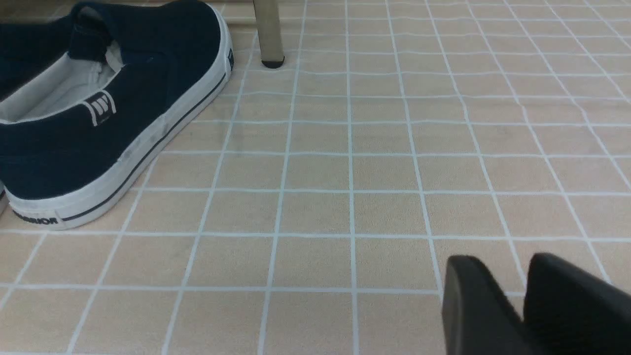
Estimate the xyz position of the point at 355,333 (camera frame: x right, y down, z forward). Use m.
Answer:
(0.017, 0.083, 0.251)

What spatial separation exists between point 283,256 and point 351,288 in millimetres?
50

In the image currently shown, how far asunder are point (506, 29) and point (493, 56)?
6.7 centimetres

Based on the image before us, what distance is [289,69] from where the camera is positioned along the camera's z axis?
1.559 feet

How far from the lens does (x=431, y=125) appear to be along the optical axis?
0.39m

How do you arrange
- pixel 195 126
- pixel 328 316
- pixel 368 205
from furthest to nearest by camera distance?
pixel 195 126, pixel 368 205, pixel 328 316

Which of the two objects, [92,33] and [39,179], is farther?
[92,33]

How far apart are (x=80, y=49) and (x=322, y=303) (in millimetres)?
302

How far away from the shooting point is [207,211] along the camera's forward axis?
32.6 cm

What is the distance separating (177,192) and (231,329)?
0.13 m

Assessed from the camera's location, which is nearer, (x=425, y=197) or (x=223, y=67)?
(x=425, y=197)

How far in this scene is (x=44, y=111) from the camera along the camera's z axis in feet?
1.17

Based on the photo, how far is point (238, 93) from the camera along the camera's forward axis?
17.45 inches

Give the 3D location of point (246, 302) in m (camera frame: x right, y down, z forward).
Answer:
(-0.047, 0.070, 0.268)

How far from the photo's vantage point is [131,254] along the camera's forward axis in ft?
0.98

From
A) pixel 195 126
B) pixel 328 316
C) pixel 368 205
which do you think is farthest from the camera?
pixel 195 126

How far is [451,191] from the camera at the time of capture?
0.33m

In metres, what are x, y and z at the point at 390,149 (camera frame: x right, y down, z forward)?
(0.055, -0.030, 0.372)

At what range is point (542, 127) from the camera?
38.9cm

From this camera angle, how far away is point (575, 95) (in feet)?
1.39

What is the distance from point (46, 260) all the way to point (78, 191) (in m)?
0.05

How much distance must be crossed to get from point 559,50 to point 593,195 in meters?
0.23

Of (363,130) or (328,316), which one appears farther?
(363,130)
